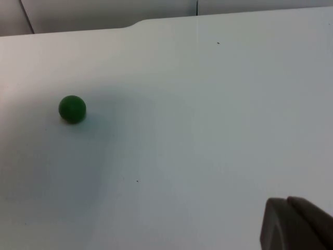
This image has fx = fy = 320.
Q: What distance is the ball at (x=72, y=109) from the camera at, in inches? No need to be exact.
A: Around 20 in.
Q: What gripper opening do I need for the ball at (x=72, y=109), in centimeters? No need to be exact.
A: Around 4 cm.
